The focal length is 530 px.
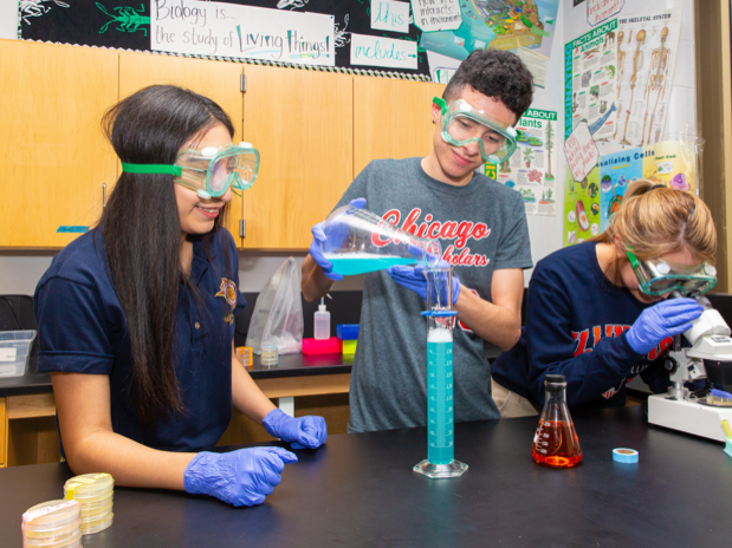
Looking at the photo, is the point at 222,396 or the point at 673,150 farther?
the point at 673,150

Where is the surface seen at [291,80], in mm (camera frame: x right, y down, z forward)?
(-364, -947, 2608)

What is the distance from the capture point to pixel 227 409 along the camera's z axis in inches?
50.0

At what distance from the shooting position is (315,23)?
288cm

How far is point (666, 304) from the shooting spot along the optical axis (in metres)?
1.19

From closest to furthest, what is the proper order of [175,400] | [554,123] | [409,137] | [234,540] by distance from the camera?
[234,540]
[175,400]
[409,137]
[554,123]

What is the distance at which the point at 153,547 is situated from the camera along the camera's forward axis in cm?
71

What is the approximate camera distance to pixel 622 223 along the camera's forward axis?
138 centimetres

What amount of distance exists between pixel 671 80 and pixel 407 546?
107 inches

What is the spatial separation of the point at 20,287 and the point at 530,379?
7.78 ft

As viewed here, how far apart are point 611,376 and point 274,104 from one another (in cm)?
200

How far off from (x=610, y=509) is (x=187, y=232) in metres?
0.99

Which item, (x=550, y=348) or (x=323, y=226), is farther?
(x=550, y=348)

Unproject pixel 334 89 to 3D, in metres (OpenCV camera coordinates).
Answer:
(-0.16, -0.93, 2.67)

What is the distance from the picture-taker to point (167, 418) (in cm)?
113

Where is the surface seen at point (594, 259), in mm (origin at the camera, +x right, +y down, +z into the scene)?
(638, -41, 1462)

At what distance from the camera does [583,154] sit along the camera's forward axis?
3.18m

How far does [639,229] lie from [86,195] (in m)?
2.17

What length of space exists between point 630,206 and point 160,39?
2353mm

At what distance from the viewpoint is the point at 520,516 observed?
0.79 m

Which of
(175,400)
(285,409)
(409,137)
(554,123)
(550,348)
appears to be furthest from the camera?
(554,123)

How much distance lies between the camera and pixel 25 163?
227 centimetres

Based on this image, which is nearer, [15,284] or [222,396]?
[222,396]
